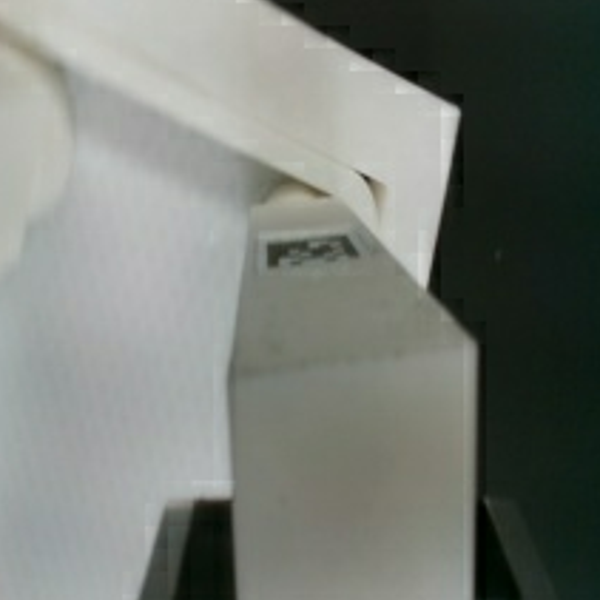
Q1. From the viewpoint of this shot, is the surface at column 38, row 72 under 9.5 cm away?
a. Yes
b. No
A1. b. No

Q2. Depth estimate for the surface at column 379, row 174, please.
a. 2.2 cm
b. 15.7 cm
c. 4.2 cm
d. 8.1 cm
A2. b. 15.7 cm

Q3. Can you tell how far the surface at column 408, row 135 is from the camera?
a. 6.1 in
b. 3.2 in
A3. a. 6.1 in

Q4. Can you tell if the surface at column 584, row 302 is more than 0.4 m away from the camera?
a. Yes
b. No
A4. b. No

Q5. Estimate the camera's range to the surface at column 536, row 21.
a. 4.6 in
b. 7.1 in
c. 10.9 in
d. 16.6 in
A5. b. 7.1 in

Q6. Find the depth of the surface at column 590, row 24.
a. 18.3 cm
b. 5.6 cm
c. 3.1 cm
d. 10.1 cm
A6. a. 18.3 cm

